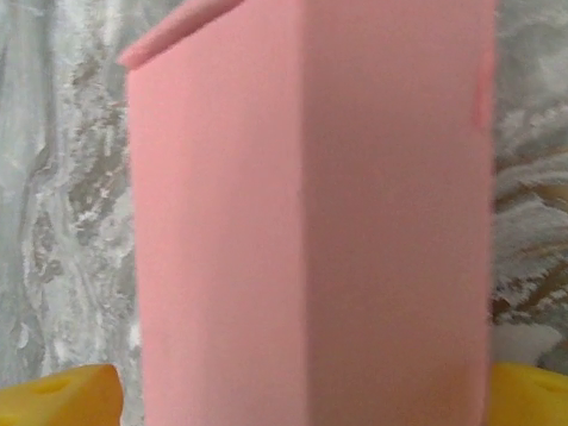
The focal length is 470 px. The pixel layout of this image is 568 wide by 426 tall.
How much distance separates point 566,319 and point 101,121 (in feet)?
0.73

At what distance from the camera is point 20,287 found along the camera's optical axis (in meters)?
0.35

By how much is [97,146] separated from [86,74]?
39 millimetres

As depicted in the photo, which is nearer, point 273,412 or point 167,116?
point 273,412

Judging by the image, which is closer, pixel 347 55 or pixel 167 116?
pixel 347 55

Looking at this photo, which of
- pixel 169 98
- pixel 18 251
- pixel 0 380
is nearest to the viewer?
pixel 169 98

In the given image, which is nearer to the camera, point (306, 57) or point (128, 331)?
point (306, 57)

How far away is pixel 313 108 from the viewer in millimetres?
67

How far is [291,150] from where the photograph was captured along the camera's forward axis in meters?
0.07

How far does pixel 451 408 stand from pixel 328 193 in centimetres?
4.9

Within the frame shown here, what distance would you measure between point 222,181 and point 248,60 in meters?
0.02

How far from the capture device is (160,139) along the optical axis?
0.389 ft

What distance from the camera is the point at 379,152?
0.238ft

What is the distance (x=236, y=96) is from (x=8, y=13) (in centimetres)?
30.9

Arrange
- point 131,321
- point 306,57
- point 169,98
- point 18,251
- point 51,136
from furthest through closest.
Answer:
1. point 18,251
2. point 51,136
3. point 131,321
4. point 169,98
5. point 306,57

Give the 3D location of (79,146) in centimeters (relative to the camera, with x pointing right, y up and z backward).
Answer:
(-11.4, 3.7, -26.2)

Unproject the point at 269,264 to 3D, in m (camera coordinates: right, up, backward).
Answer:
(-0.002, -0.009, -0.078)

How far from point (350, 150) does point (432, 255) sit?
0.02m

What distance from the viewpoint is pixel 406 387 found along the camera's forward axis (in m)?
0.08

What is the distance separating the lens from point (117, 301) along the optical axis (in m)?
0.25

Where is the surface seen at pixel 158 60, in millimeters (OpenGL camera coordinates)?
(-30, 37, -114)

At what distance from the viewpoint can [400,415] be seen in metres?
0.08

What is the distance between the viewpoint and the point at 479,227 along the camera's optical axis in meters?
0.08
